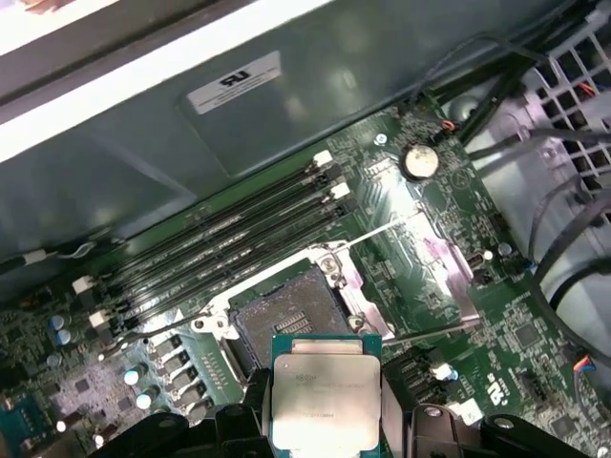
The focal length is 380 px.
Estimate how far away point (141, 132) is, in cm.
11.5
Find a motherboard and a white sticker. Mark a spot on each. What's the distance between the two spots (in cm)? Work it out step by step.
Motherboard: pixel (374, 233), depth ≈ 22.7 cm
White sticker: pixel (236, 83), depth ≈ 11.6 cm
Gap in the image plane ≈ 7.8 cm
Depth gap = 22.7 - 11.6 = 11.1 cm
Distance = sqrt(gap in the image plane^2 + depth gap^2) = sqrt(7.8^2 + 11.1^2) = 13.6 cm
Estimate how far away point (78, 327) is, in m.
0.216
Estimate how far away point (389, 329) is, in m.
0.223
